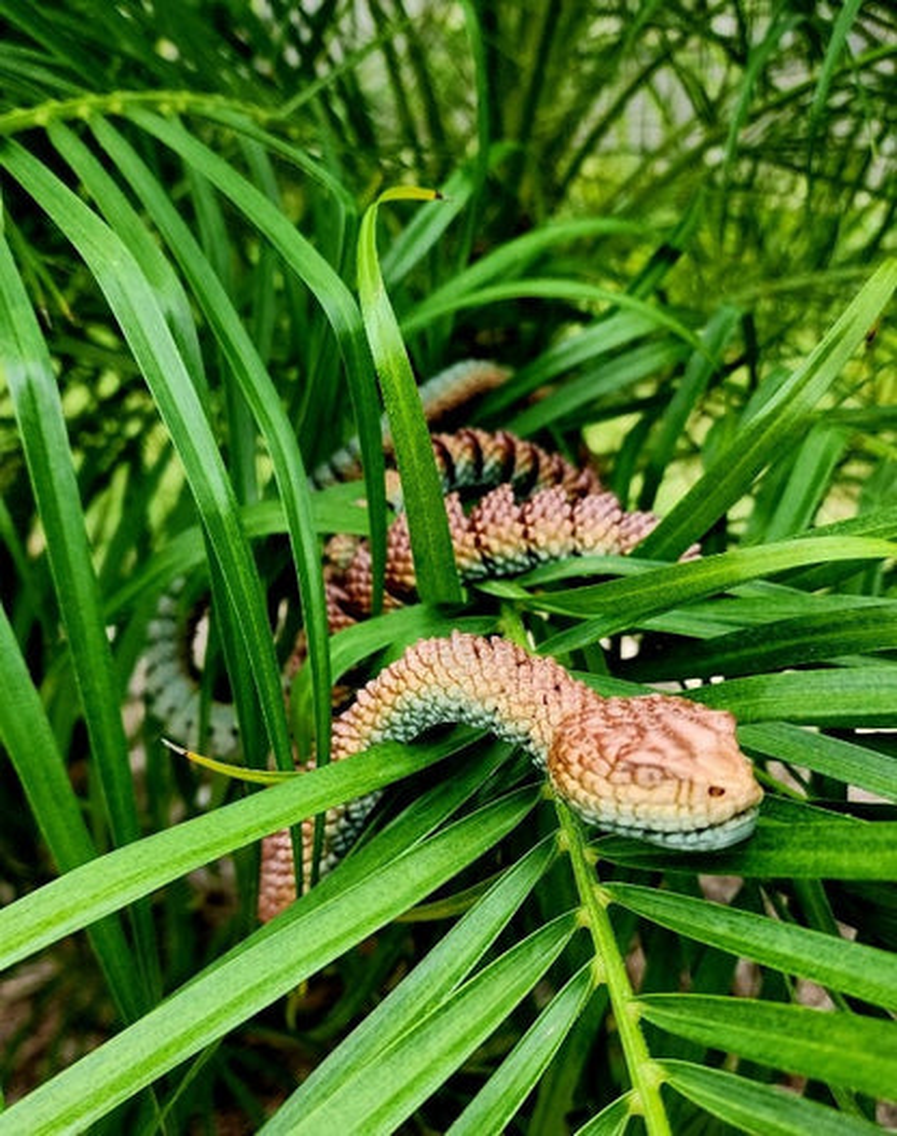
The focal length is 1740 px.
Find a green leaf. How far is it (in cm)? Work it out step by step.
Position in the image: (406, 421)
Edge pixels: (367, 210), (440, 602)
Apparent size = √((440 - 367)² + (602 - 210)²) = 399 px
True size ≈ 9.5 cm
Distance from the camera = focal length × true size / apparent size = 1740 × 9.5 / 399 = 41.4 cm
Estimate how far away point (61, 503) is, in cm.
41.5
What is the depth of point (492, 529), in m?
0.485
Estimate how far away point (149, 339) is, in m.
0.424
